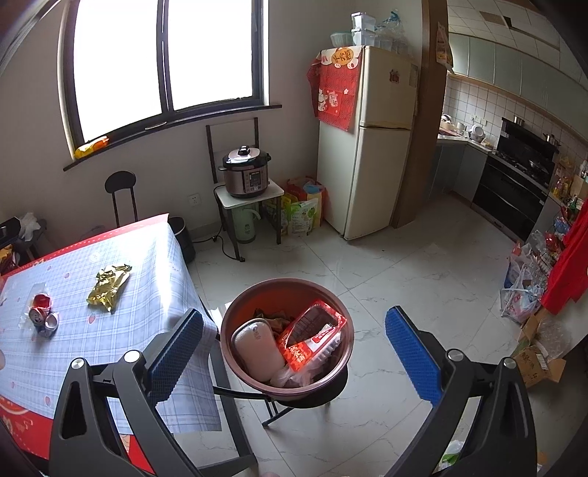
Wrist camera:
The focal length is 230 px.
(1) Q: distance between the table at (121, 330) and the spot at (229, 132)? Round it.
Solution: The vector from the table at (121, 330) to the spot at (229, 132) has a length of 138 cm.
(2) How much deeper does the black chair at (120, 181) sit in the image than the brown trash bucket at (287, 294)? Round it.
Solution: Relative to the camera, the black chair at (120, 181) is deeper than the brown trash bucket at (287, 294) by 49 cm.
(3) dist the pressure cooker at (246, 173) to the black chair at (120, 181)? Round it.
Solution: The distance separating the pressure cooker at (246, 173) and the black chair at (120, 181) is roughly 77 cm.
(4) What's the depth of the fridge at (375, 147) in this frame? Round it.
Solution: From the lens, the fridge at (375, 147) is about 122 cm away.
(5) Looking at this photo, what's the depth of the table at (121, 330)? Round it.
Solution: The distance between the lens and the table at (121, 330) is 34 cm.
(6) Which sits further from the lens, the pressure cooker at (246, 173) or the gold wrapper at (109, 283)?
Solution: In this photo, of the gold wrapper at (109, 283) and the pressure cooker at (246, 173), the more distant one is the pressure cooker.
(7) Distance of the spot at (370, 248) relative to the white pouch at (257, 352)? Round it.
Solution: The distance of the white pouch at (257, 352) from the spot at (370, 248) is about 139 cm.
